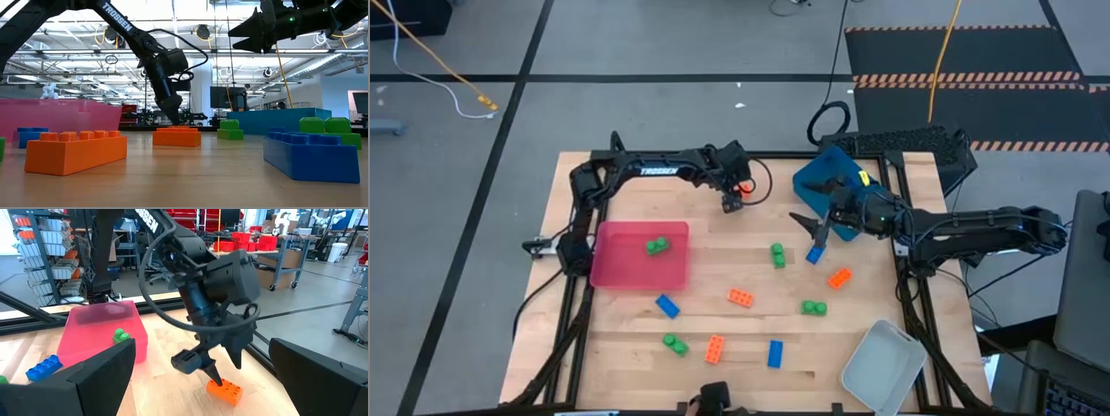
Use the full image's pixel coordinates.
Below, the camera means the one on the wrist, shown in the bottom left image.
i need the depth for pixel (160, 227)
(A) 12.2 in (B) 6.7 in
A
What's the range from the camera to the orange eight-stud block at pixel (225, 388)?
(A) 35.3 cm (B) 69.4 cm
A
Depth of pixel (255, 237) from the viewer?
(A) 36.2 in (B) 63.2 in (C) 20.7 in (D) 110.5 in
D
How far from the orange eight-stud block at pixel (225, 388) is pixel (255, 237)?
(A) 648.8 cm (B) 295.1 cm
B
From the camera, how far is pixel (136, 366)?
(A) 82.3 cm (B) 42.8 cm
B
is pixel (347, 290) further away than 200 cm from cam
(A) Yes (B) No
A
